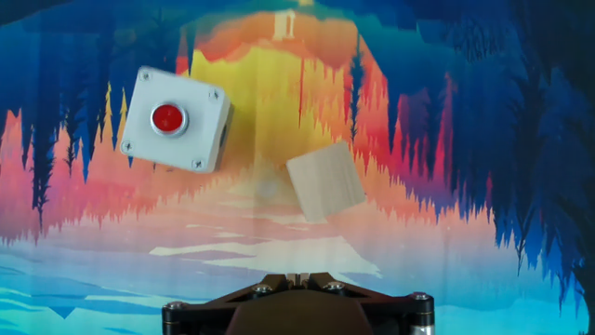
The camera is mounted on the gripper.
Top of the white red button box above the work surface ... 9.6 centimeters
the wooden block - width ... 5.9 centimeters
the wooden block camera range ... 38.7 centimeters
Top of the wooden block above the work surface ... 5.7 centimeters
